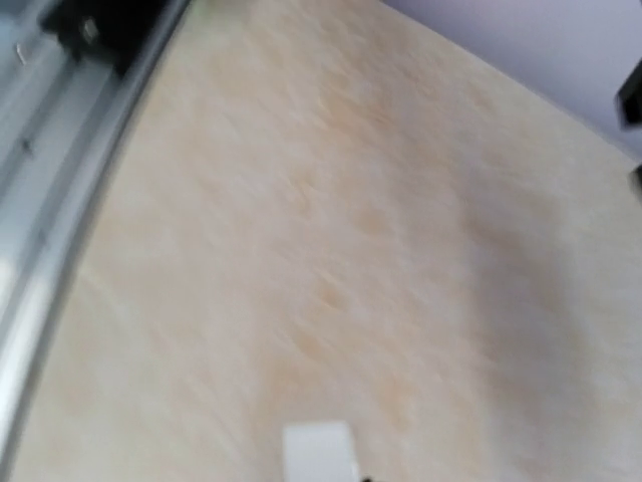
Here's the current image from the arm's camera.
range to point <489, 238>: 40cm
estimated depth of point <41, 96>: 27cm
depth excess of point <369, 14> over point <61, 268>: 28cm
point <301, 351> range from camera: 27cm
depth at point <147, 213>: 27cm
